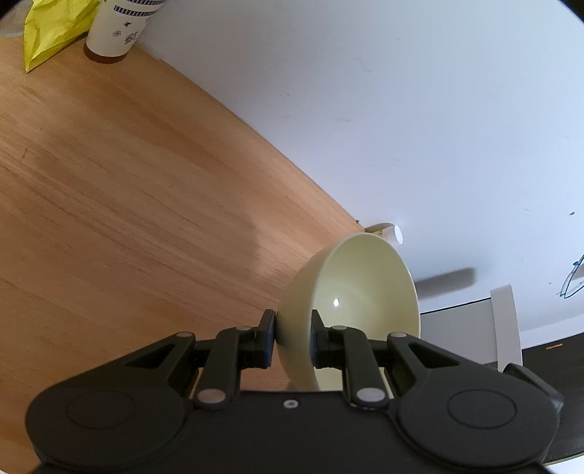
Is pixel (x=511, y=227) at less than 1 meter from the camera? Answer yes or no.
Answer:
yes
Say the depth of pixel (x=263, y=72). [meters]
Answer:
Somewhere near 0.286 meters.
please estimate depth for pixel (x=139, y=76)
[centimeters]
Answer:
Approximately 23.6 centimeters.
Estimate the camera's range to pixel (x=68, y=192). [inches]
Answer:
About 6.6 inches from the camera.
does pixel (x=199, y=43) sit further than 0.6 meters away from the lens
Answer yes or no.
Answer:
no
